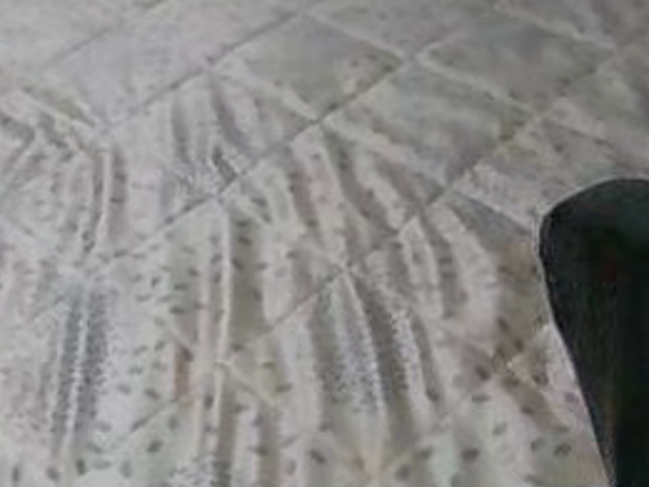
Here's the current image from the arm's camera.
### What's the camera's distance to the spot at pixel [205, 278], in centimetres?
55 centimetres.

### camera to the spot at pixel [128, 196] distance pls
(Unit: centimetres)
59 centimetres.

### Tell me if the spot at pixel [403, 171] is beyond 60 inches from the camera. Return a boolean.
False

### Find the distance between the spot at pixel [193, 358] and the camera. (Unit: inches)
20 inches.

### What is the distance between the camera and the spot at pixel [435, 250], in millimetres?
570 millimetres.

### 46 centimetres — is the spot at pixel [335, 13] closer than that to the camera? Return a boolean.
False

